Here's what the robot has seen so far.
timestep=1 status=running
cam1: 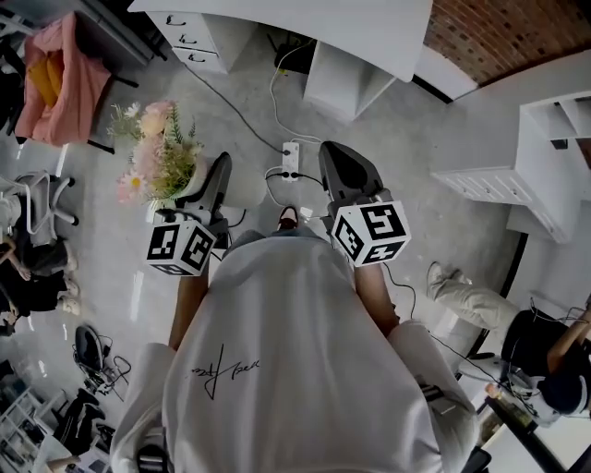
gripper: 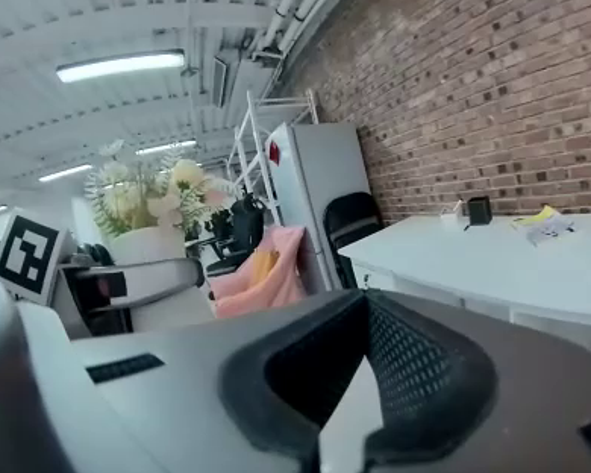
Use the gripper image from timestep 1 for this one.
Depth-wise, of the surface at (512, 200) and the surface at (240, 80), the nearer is the surface at (512, 200).
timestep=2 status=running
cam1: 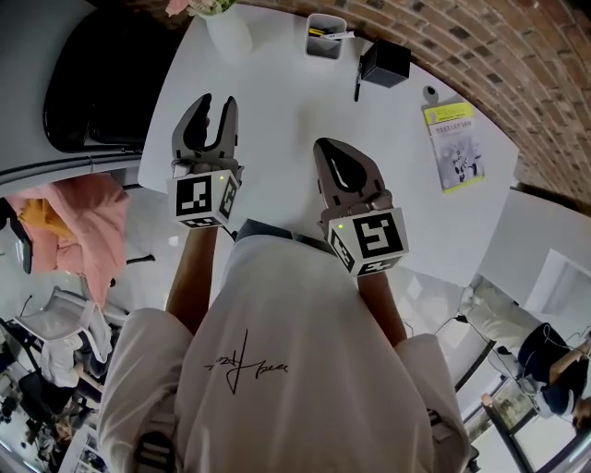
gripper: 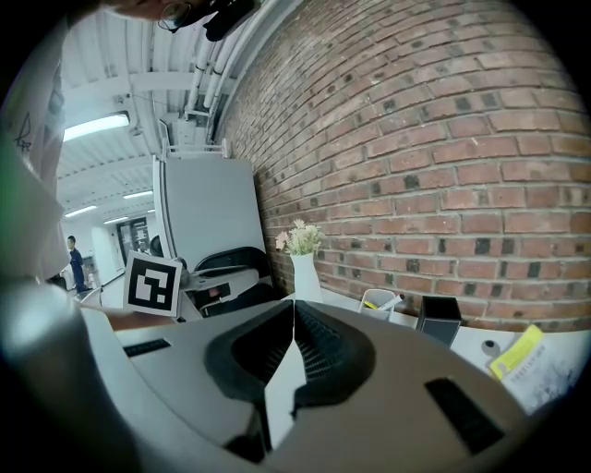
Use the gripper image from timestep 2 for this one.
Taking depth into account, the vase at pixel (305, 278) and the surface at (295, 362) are 0.24 m apart.
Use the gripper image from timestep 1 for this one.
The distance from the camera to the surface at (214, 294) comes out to 1.72 m.
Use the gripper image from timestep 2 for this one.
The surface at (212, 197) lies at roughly 0.66 m from the camera.
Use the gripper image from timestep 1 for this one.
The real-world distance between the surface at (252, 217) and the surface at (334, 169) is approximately 1.01 m.
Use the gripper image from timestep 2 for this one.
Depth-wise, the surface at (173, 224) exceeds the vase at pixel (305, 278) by 0.10 m.
